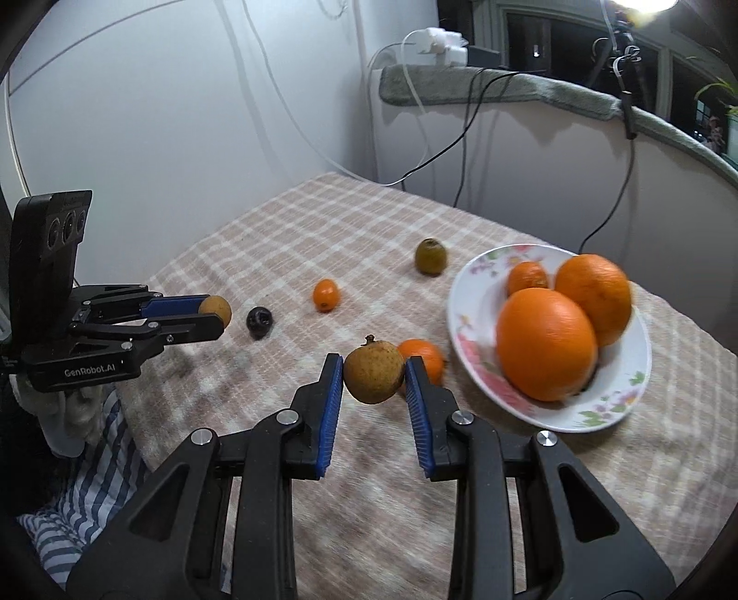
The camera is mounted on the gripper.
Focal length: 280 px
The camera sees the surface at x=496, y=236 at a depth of 30.9 cm.
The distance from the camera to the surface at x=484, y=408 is 16.8 cm.
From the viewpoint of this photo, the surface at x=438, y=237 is 31.3 cm away.
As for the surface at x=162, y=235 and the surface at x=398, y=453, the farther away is the surface at x=162, y=235.
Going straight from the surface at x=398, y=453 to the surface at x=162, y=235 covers 41.5 cm.
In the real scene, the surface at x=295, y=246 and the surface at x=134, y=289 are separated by 19.4 cm, point to point.
